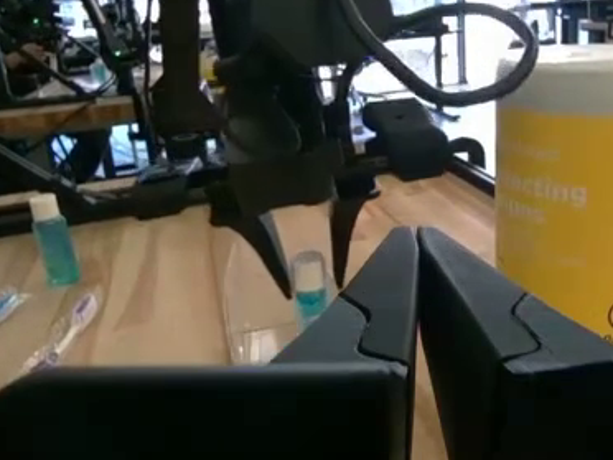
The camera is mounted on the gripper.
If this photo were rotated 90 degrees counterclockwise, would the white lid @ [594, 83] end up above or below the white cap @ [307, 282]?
Above.

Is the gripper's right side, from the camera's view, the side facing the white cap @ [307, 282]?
No.

